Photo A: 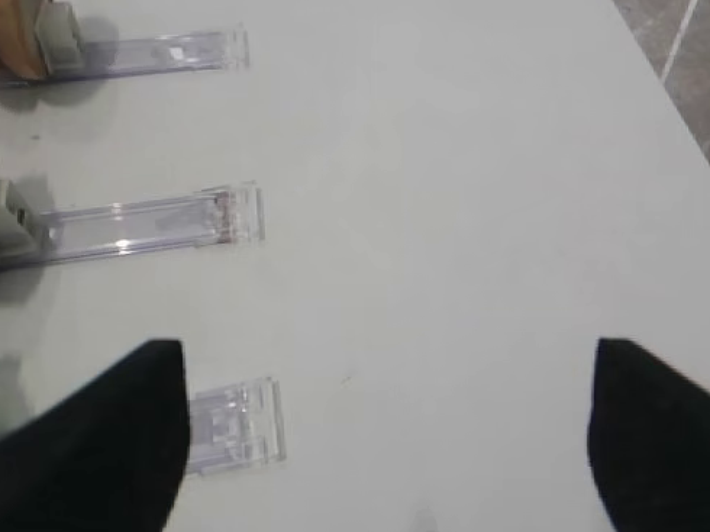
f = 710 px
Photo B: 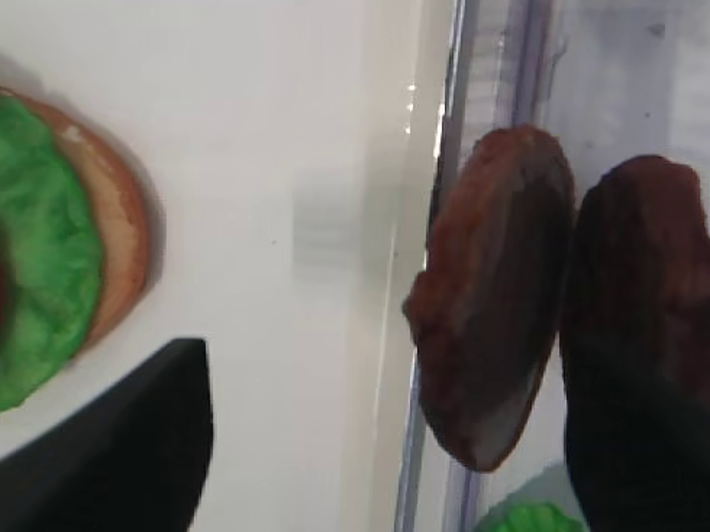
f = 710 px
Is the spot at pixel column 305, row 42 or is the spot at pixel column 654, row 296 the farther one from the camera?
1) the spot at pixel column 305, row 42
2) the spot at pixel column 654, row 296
1
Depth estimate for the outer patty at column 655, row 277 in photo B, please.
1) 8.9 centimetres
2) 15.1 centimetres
2
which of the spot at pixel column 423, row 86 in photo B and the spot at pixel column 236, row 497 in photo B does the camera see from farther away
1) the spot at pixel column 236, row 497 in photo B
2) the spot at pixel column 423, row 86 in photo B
1
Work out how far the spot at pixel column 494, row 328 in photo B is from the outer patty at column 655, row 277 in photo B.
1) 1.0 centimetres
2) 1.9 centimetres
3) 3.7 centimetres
3
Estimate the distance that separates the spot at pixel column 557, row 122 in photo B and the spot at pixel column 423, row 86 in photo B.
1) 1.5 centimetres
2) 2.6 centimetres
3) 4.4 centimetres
3
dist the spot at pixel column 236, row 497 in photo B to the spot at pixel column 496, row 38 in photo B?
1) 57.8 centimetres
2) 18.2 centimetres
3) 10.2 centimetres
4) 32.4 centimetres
2
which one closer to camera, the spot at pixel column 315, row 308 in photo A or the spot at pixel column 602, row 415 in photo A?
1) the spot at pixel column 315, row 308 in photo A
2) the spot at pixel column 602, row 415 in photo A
2
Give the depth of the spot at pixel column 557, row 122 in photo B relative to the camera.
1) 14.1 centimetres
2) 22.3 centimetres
2
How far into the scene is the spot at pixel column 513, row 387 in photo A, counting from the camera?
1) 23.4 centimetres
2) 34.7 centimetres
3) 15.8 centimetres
2
